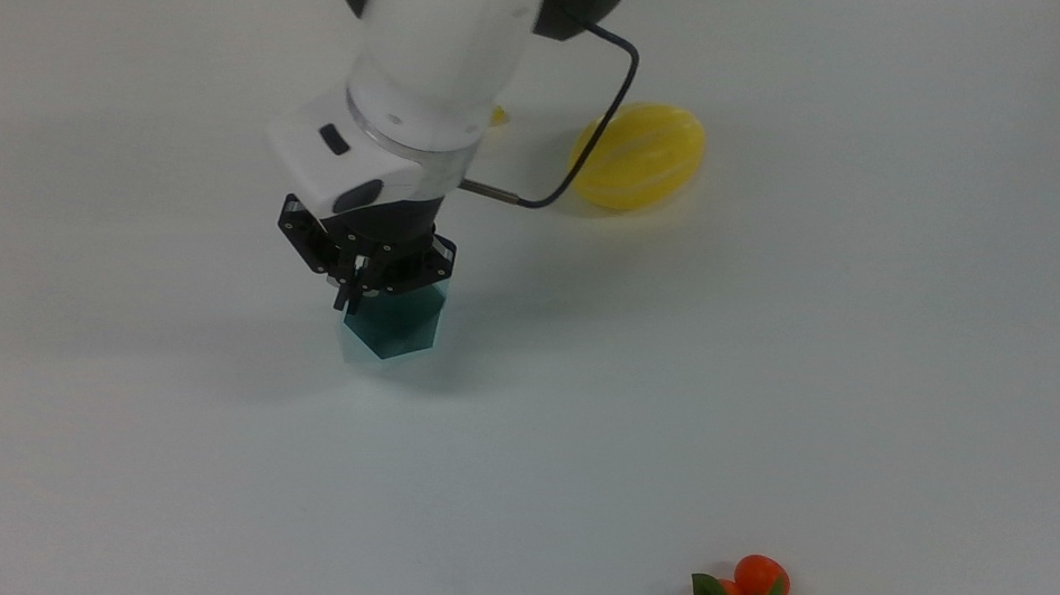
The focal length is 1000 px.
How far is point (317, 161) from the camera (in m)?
0.571
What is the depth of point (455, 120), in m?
0.563
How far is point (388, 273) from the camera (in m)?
0.743
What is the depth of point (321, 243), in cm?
73.7
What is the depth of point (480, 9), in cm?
49.5
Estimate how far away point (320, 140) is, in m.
0.577
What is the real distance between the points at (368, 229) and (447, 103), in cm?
13.1
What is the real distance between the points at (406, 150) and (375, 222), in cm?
7.9
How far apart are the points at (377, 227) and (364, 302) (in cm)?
13.2
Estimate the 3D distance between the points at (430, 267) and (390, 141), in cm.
15.8
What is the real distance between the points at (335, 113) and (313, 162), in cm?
3.5
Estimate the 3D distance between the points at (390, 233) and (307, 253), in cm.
9.6
